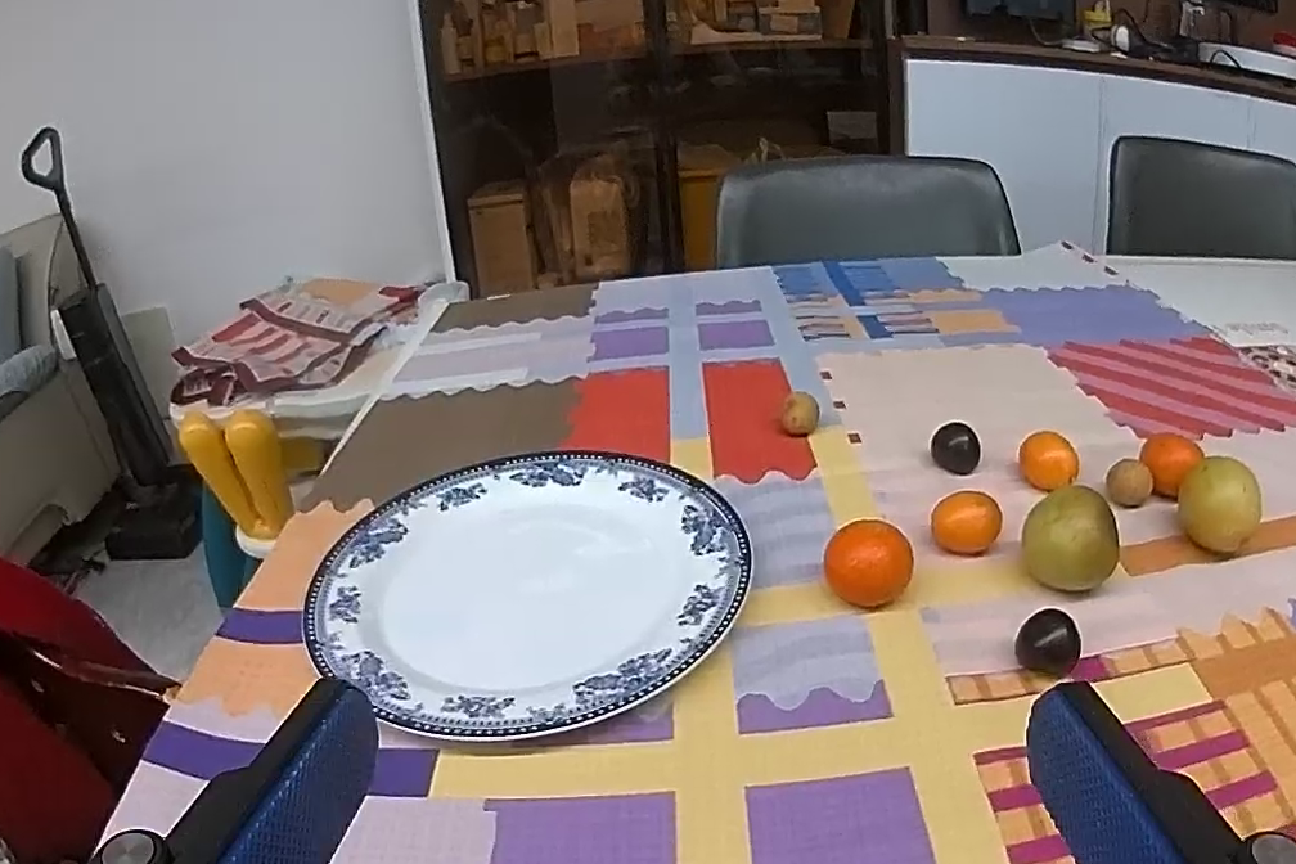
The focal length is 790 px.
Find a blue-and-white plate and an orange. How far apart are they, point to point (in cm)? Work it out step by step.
Blue-and-white plate: pixel (529, 595), depth ≈ 36.6 cm
Orange: pixel (872, 554), depth ≈ 33.4 cm
Gap across the image ≈ 15.7 cm
Depth gap = 36.6 − 33.4 = 3.2 cm
Total distance = √(gap across the image² + depth gap²) = √(15.7² + 3.2²) = 16.0 cm
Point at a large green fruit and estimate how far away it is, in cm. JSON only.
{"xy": [1071, 531], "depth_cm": 32.1}
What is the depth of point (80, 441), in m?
1.62
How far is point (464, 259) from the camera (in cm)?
143.4
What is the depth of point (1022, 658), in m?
0.30
